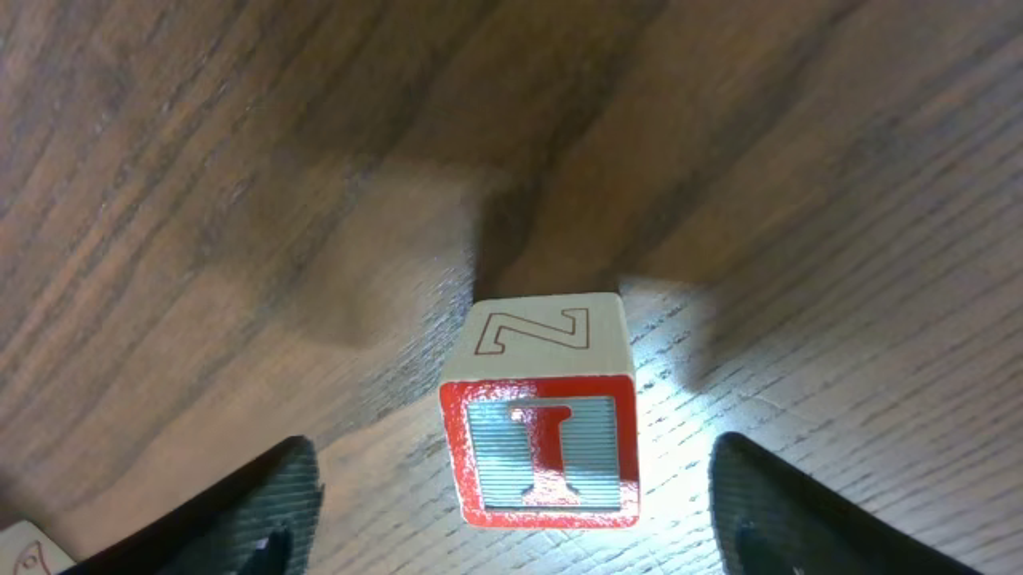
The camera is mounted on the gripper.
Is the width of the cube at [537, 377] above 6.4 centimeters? no
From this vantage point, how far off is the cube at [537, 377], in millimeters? roughly 75 millimeters
